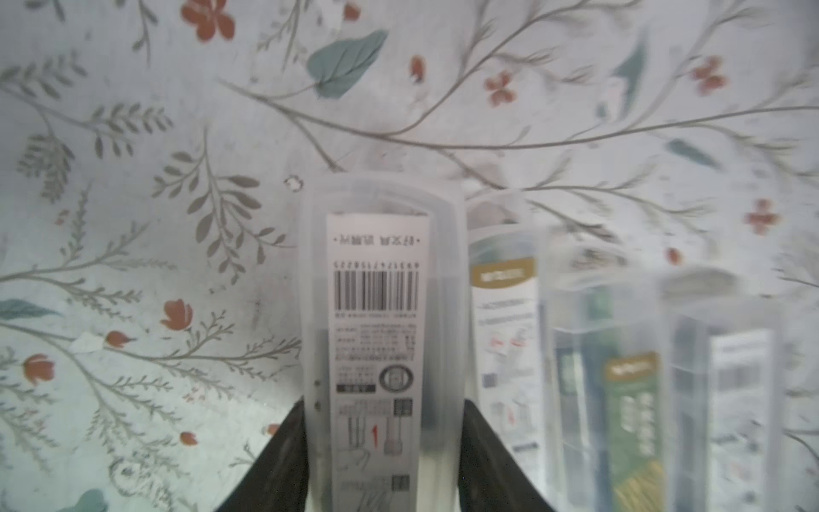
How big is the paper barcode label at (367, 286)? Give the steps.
Actual size ≈ 2.2 cm
Opposite edges: (334, 286), (418, 286)
Size in the image = 418 − 334 = 84 px
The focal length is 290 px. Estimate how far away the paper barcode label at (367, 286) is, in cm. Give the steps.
Distance = focal length × actual size ÷ size in the image = 290 × 2.2 ÷ 84 = 7.6 cm
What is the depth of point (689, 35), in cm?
10.7
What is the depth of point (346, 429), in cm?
7.8
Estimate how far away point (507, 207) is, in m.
0.112
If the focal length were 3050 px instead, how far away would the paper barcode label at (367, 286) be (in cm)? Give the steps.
Distance = focal length × actual size ÷ size in the image = 3050 × 2.2 ÷ 84 = 79.9 cm
